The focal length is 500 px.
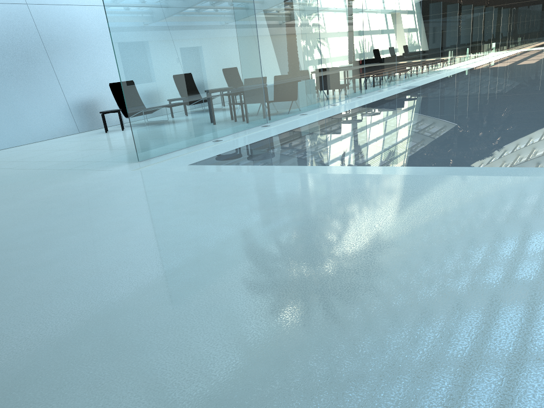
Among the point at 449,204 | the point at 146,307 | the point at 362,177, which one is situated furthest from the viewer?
the point at 362,177

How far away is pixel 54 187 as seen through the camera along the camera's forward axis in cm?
716

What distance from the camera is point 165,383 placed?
219cm

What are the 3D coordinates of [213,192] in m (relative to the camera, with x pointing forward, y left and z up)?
(5.76, 0.65, 0.12)

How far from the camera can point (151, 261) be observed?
12.4 ft

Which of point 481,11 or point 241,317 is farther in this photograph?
point 481,11

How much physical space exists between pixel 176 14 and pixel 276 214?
5.76m

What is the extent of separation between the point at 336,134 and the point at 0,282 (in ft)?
21.6

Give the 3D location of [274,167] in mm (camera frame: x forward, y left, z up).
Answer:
(6933, -36, 472)

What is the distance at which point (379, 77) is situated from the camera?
17.1 meters

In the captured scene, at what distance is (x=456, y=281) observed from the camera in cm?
287

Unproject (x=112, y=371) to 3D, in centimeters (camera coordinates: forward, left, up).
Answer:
(233, 77, -80)

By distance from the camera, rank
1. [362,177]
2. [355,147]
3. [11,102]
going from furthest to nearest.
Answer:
[11,102], [355,147], [362,177]

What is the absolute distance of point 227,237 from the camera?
13.6ft

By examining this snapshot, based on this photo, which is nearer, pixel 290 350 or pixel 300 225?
pixel 290 350

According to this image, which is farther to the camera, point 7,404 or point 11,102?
point 11,102

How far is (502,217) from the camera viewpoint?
3.85 metres

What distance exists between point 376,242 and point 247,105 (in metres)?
7.76

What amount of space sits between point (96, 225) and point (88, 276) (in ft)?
4.59

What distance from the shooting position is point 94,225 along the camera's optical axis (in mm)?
4954

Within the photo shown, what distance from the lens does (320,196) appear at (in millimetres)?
5063

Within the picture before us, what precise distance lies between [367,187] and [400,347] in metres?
3.06

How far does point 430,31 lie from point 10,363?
21.7m
